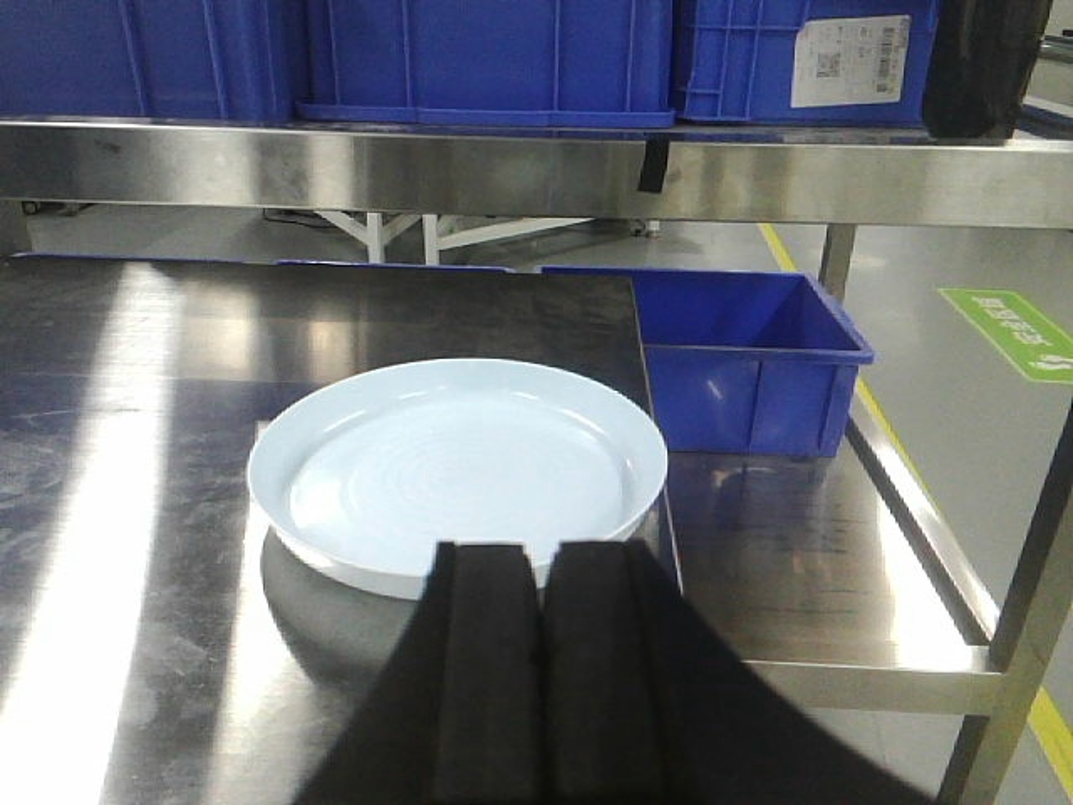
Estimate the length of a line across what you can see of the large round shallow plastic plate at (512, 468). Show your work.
Physical size ≈ 17.4 cm
Edge pixels: (254, 499), (665, 450)
Size in pixels = √((665 - 254)² + (499 - 450)²) = 414 px
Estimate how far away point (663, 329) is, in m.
1.343
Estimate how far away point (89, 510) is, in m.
0.360
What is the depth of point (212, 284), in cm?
61.4
